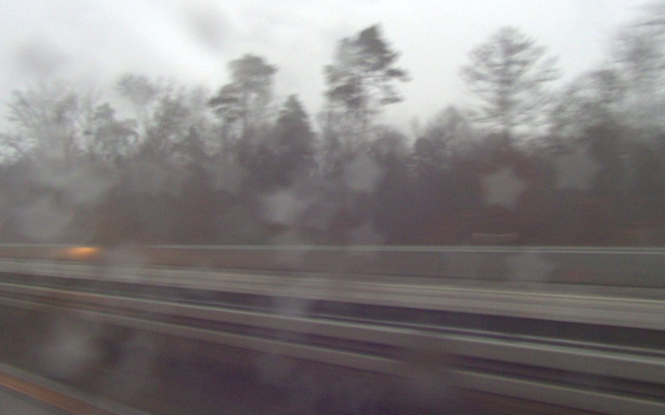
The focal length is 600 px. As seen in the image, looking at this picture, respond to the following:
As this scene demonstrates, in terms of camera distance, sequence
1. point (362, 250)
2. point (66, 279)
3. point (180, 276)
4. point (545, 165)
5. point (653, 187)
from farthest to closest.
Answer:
1. point (653, 187)
2. point (545, 165)
3. point (66, 279)
4. point (180, 276)
5. point (362, 250)

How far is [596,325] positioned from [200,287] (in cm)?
390

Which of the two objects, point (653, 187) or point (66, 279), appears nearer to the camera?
point (66, 279)

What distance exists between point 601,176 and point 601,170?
0.57m

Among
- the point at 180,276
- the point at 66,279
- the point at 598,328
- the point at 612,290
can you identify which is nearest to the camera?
the point at 612,290

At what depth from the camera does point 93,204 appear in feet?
199

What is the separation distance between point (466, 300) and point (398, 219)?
0.72 m

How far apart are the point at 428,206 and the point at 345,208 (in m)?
0.83

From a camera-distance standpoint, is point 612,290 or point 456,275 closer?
point 612,290

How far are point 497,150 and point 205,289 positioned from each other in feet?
89.2

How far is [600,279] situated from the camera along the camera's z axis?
3184 millimetres

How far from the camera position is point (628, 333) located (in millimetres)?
3620

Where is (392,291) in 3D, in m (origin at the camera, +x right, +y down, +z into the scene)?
(0.42, 0.57, 4.17)

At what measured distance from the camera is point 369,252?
428cm

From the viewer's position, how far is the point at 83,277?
802 cm

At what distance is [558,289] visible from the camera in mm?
3461

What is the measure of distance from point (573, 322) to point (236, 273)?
9.05ft

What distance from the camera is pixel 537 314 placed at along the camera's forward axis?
3.89 metres

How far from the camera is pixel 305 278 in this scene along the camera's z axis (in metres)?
4.77

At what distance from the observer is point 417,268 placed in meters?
3.96

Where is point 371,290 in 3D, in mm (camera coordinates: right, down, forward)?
(274, 579, 4240)

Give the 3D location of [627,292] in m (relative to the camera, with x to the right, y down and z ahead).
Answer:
(1.57, 0.44, 3.18)

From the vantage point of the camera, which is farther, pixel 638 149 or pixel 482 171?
pixel 638 149
